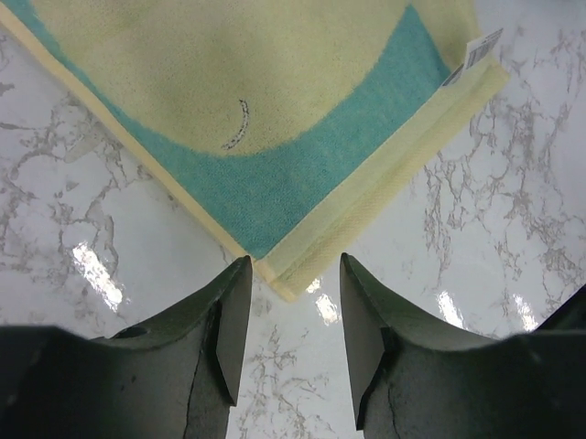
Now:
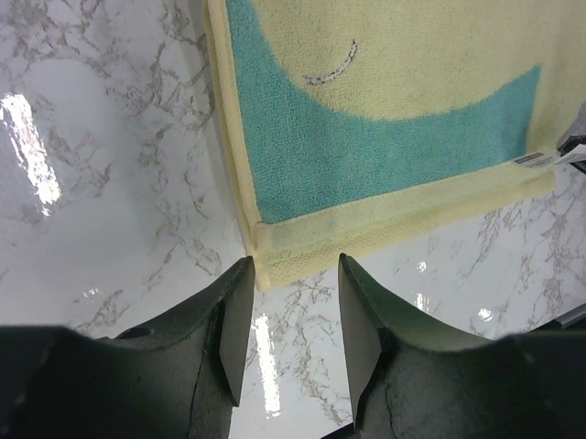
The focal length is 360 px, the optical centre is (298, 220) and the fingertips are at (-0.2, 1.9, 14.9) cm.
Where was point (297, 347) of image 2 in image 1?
[284, 413]
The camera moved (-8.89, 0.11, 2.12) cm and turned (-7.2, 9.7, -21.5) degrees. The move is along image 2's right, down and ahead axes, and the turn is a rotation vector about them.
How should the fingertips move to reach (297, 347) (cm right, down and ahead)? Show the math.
In image 1: (284, 413)
Lens distortion: small
With the camera's turn undone = (284, 413) rotated by (7.2, -9.7, 21.5) degrees = (165, 336)
Disparity in x = 165 - 297 = -132 px
Pixels from centre = 165 - 298 = -133 px
Depth = (focal length * move right - pixels from centre * move ahead) / disparity = (360 * (-8.89) - (-133) * 2.12) / (-132) = (-3200.4 - (-281.96)) / (-132) = -2918.44 / (-132) = 22.1 cm
Right of the camera = (x - centre x) * depth / focal length = (297 - 298) * 22.1 / 360 = -0.1 cm
Down from the camera = (y - centre y) * depth / focal length = (347 - 220) * 22.1 / 360 = 7.8 cm
From the fingertips = (right, down, depth) - fingertips = (-0.1, 7.8, 22.1) - (-0.2, 1.9, 14.9) = (0.1, 5.9, 7.2) cm
Between the fingers? no
